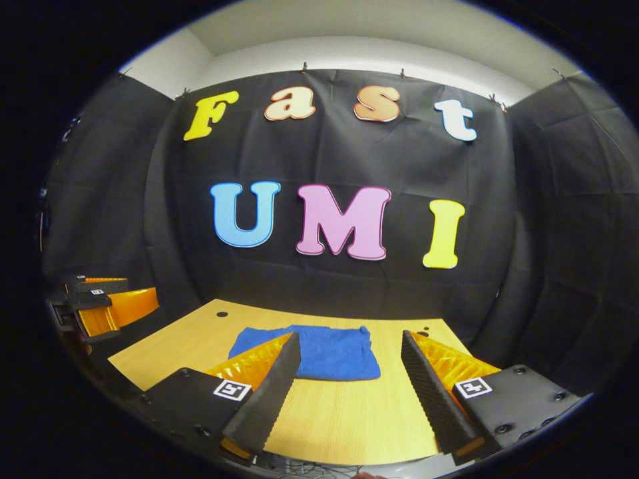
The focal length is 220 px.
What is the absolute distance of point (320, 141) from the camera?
0.50 metres

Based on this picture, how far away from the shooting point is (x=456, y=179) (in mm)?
448

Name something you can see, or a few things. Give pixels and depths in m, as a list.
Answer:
- garment [327, 359]: 0.340 m

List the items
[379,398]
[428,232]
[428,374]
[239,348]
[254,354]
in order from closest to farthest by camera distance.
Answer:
[428,374], [254,354], [379,398], [239,348], [428,232]

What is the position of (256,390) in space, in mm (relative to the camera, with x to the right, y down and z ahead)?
(-30, 71, 66)

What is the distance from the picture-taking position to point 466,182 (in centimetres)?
44.3

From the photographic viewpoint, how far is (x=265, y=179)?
0.53 m

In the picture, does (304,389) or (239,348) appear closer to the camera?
(304,389)

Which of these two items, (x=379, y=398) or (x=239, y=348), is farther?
(x=239, y=348)

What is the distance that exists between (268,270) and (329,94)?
59.6 centimetres

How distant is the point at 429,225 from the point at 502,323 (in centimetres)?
43.6

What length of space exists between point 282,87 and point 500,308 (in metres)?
1.03

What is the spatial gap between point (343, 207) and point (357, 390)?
1.452 ft

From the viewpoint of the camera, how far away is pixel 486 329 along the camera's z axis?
46.0cm

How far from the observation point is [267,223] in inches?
21.50

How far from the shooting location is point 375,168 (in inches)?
19.04

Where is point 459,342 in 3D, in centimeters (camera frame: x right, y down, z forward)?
(33.1, 28.8, 37.8)

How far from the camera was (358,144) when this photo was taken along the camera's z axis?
484 millimetres
